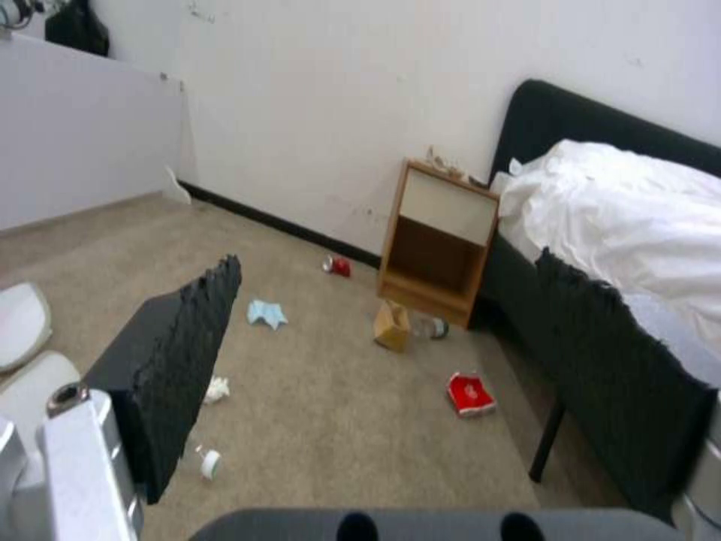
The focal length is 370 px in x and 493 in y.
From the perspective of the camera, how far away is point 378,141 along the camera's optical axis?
1.715 meters

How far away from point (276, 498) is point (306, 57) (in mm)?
1465

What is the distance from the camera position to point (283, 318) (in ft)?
3.660

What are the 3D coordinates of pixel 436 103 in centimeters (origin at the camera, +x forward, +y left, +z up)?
(166.2, -34.6, 57.2)

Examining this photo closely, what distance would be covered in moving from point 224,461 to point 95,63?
1.128 metres

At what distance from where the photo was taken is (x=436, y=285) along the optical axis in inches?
63.01

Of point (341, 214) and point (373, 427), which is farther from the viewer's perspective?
point (341, 214)

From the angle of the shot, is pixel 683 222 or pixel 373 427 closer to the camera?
pixel 683 222

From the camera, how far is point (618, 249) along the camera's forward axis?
0.731 m

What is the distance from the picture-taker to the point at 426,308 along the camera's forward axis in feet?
5.012

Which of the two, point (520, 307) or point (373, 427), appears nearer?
point (373, 427)

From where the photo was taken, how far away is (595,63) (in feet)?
5.156

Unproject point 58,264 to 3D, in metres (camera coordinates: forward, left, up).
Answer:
(0.992, 0.832, 0.011)

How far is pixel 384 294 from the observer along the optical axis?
5.020 ft

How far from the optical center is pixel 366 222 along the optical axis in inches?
70.30

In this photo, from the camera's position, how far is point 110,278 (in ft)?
3.325

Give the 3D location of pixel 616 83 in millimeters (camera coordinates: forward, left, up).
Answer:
(1582, -1121, 611)

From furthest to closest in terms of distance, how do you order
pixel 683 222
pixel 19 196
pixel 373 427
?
1. pixel 19 196
2. pixel 373 427
3. pixel 683 222

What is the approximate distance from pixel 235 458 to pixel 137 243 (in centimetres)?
84.3

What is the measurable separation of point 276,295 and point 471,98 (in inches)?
43.22

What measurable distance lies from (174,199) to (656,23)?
7.180ft

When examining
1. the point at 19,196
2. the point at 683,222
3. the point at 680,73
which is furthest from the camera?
the point at 680,73

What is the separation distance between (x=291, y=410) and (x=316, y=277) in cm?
69.6
